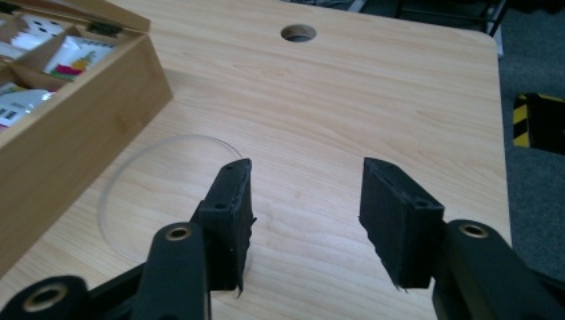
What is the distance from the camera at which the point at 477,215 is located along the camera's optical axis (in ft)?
0.741

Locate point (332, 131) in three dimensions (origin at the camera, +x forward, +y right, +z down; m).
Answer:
(0.284, 0.049, -0.028)

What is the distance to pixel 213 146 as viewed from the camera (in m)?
0.276

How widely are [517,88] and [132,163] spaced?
1667 millimetres

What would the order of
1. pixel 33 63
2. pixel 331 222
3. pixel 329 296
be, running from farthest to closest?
1. pixel 33 63
2. pixel 331 222
3. pixel 329 296

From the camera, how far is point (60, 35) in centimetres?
26.9

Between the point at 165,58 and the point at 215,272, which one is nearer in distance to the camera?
the point at 215,272

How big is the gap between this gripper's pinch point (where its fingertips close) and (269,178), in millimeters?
141

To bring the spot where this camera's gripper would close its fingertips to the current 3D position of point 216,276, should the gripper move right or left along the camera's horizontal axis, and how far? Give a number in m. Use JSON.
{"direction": "left", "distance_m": 0.026}

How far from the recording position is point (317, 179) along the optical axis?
0.819ft

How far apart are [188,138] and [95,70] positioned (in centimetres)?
9.4

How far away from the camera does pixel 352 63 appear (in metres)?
0.353

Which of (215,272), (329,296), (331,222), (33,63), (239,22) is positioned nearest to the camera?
(215,272)

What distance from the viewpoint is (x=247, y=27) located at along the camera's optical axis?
0.415 meters

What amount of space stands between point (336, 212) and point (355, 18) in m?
0.323

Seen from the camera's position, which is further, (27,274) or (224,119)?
(224,119)

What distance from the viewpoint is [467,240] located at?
0.062 m

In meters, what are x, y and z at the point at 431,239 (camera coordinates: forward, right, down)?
(0.072, 0.037, 0.020)

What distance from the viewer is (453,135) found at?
0.277 meters

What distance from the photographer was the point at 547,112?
123.9cm

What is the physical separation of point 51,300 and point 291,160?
0.218 metres

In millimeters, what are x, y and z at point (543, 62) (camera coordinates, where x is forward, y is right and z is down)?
(1452, 1315, -493)

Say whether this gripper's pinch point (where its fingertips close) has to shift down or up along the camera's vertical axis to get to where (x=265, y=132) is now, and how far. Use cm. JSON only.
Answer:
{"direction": "up", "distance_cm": 3.3}

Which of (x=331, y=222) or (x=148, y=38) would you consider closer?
(x=331, y=222)

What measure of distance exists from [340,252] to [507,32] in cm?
202.8

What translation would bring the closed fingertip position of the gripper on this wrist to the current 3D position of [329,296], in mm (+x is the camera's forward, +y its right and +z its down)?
(80, 23, 85)
